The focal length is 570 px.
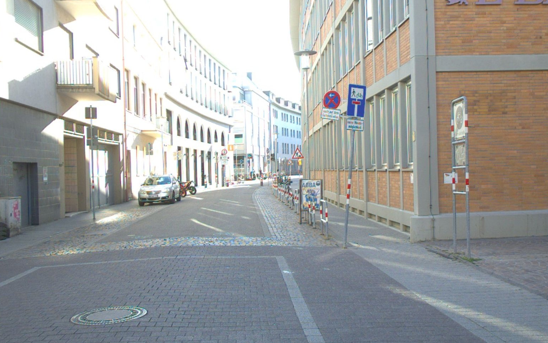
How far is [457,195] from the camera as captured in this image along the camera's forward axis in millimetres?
10127

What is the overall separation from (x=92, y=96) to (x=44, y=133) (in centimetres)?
264

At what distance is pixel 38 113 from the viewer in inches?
740

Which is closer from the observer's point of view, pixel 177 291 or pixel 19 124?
pixel 177 291

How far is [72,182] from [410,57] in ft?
53.8

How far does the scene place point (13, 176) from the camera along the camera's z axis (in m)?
16.7

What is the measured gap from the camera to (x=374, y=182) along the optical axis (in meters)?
16.5

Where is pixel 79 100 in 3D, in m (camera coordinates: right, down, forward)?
(-7.63, -2.63, 22.64)

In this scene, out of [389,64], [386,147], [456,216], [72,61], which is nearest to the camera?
[456,216]

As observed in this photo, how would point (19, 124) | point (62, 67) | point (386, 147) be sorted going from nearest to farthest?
point (386, 147) < point (19, 124) < point (62, 67)

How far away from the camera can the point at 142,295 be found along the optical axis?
716 cm

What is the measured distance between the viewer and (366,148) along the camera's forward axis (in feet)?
56.3

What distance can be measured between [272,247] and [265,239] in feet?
4.91

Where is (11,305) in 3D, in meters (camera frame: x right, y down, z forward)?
(-3.20, 1.56, 7.05)

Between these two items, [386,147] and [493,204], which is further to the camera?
[386,147]

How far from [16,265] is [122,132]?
20636mm

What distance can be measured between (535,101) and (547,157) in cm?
118

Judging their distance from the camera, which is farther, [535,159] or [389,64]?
[389,64]

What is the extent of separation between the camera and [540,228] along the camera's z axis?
12.1m

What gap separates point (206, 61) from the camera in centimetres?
7053

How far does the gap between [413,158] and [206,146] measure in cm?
5738

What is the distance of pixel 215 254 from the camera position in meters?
10.7

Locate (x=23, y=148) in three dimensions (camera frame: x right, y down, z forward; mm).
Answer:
(-7529, -664, 17439)
